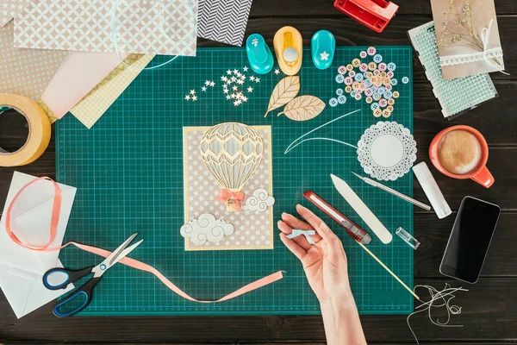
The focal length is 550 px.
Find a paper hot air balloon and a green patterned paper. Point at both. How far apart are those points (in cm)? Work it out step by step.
Paper hot air balloon: at (232, 159), depth ≈ 92.0 cm
Green patterned paper: at (451, 88), depth ≈ 91.3 cm
Gap across the image ≈ 38.1 cm
Depth gap = 92.0 − 91.3 = 0.7 cm
Straight-line distance = √(gap across the image² + depth gap²) = √(38.1² + 0.7²) = 38.1 cm
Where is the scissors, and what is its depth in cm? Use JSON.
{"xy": [87, 288], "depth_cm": 91.3}
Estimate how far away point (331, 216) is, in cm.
91.6
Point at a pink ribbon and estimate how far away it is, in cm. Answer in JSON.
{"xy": [124, 260], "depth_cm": 92.2}
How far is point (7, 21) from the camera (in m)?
0.91
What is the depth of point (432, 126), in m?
0.92
